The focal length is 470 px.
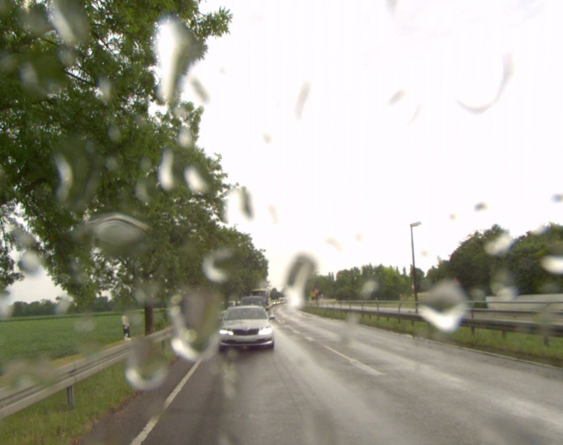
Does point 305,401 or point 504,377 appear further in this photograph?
point 504,377

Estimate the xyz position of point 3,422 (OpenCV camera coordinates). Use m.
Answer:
(-2.76, 1.95, 4.21)

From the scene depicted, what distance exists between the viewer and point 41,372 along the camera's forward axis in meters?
18.2

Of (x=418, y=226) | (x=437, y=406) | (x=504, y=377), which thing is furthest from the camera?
(x=418, y=226)

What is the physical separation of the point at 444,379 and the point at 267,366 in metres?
4.23

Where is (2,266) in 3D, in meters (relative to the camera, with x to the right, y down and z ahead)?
(-8.30, 1.26, 13.35)

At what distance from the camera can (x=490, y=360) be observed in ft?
38.3

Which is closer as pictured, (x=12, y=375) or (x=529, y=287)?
(x=12, y=375)

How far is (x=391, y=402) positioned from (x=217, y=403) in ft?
9.21

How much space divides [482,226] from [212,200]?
33.2 m

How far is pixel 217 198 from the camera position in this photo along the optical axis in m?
26.0

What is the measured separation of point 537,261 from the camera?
30.6m

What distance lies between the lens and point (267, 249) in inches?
2760

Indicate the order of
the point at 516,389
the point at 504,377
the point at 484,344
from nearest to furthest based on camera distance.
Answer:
the point at 516,389, the point at 504,377, the point at 484,344

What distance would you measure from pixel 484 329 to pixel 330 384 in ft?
26.0

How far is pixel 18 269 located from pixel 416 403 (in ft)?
39.5

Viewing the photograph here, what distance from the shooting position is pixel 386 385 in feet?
28.5

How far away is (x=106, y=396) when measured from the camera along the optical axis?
23.9 feet

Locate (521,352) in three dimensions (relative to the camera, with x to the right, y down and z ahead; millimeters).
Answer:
(6215, 3428, 12547)

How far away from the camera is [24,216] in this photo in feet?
37.4

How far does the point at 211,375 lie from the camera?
10203mm

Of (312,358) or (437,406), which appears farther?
(312,358)

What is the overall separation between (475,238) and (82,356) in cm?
3944
